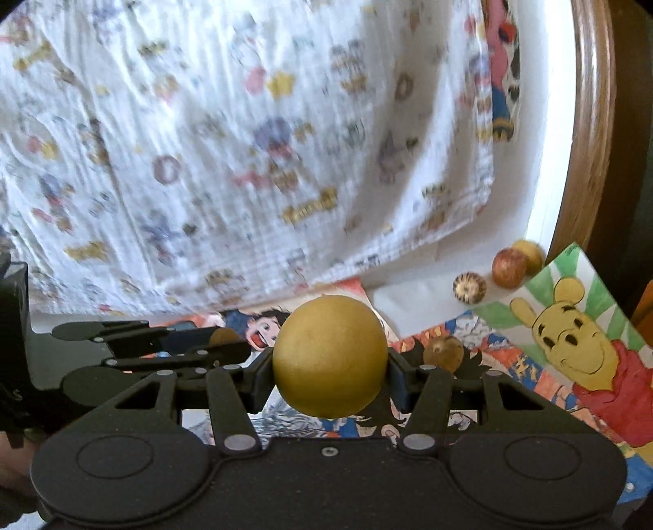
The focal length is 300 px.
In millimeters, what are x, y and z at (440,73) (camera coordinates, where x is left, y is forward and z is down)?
(-140, 300, -261)

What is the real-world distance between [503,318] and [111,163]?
555 millimetres

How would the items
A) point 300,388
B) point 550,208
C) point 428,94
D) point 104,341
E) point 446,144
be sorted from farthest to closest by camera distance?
point 550,208
point 446,144
point 428,94
point 104,341
point 300,388

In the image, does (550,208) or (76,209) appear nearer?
(76,209)

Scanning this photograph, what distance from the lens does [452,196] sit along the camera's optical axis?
392 mm

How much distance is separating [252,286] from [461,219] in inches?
12.46

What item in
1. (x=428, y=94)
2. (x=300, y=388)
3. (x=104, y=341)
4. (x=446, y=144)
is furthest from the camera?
(x=446, y=144)

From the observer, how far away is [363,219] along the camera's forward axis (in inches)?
15.47

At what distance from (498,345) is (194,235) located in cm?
40.3

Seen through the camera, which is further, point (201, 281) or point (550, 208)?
point (550, 208)

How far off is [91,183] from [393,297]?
44.8 centimetres

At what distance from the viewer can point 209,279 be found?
36.7cm

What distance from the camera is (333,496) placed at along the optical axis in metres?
0.042

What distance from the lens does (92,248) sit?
12.14 inches

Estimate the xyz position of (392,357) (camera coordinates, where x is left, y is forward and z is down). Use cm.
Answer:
(-2.5, 11.9, 3.1)

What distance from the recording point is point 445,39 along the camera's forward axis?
0.272 m

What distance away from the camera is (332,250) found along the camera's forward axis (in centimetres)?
39.6

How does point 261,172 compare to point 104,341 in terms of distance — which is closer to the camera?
point 104,341

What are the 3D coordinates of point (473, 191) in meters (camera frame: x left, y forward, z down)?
(-0.210, 0.398, -0.133)

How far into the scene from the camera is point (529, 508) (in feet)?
0.104

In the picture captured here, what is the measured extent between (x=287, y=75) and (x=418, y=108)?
169mm

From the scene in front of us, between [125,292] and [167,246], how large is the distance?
102 mm

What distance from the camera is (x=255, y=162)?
304mm
